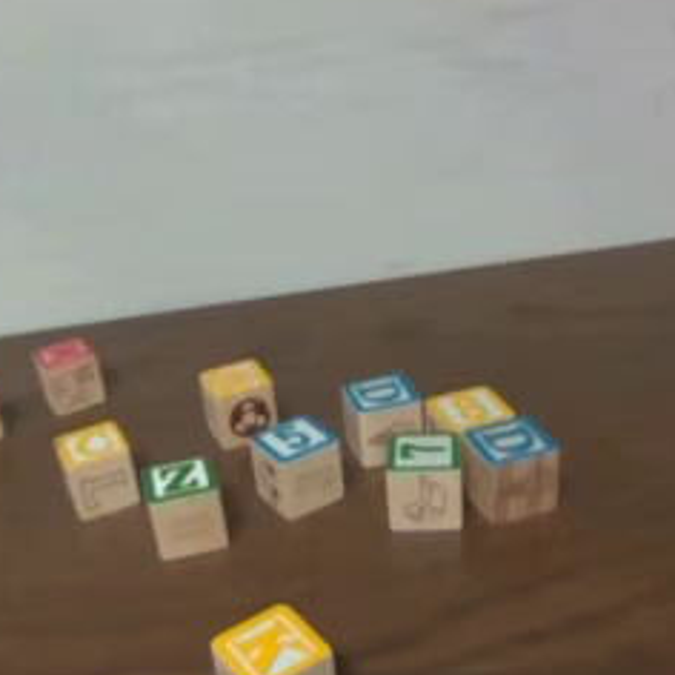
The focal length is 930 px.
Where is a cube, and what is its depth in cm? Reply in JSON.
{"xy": [298, 447], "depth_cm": 39.8}
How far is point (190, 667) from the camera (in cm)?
34.0
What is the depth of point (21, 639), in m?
0.368
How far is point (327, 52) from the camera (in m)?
0.537
